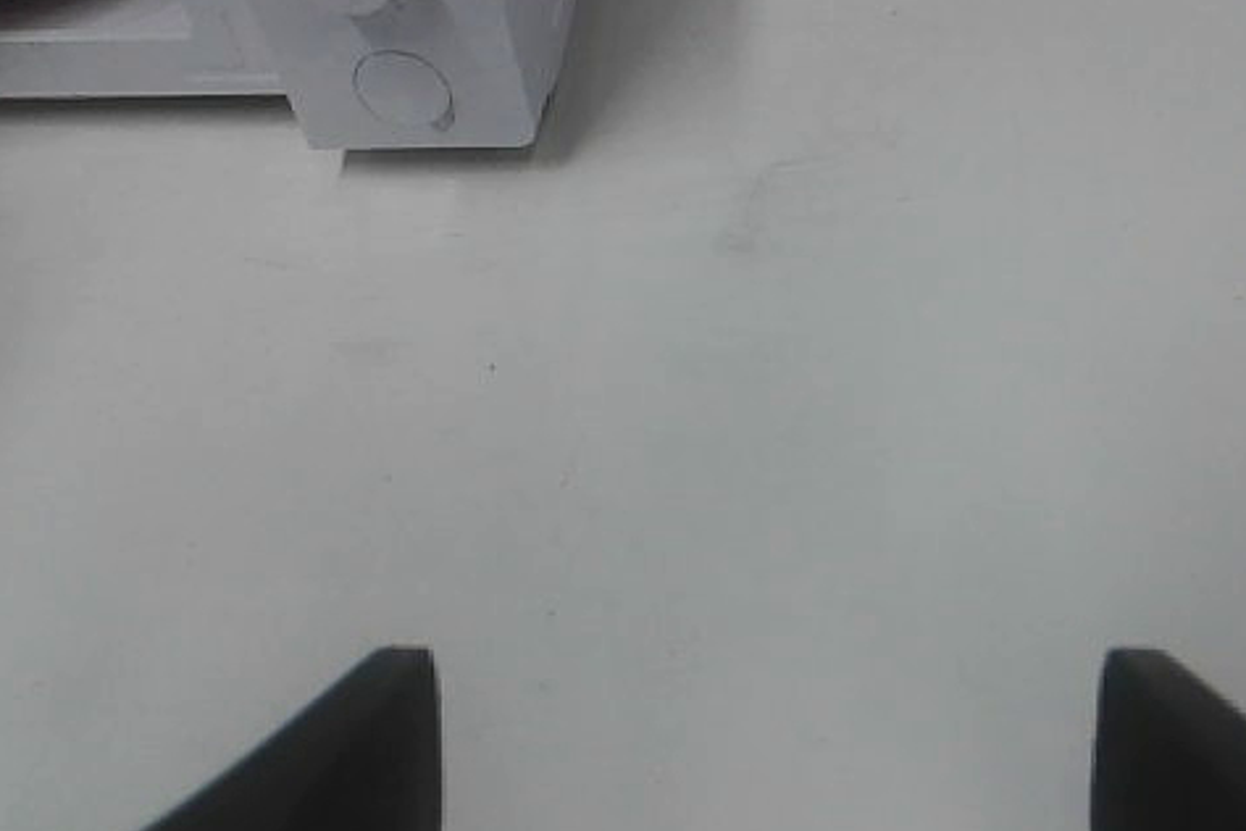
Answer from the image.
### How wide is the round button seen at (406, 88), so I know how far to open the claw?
3.7 cm

